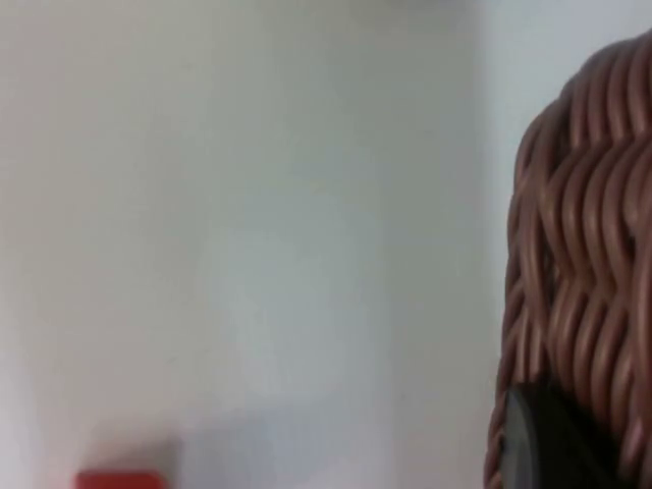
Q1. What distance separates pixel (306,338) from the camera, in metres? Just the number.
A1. 0.248

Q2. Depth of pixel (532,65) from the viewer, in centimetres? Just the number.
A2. 29.0

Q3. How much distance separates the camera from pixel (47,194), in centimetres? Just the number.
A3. 20.3

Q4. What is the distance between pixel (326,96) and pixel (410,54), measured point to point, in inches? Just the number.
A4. 1.7

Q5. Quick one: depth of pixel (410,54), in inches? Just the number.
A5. 10.2

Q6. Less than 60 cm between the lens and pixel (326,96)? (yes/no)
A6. Yes.

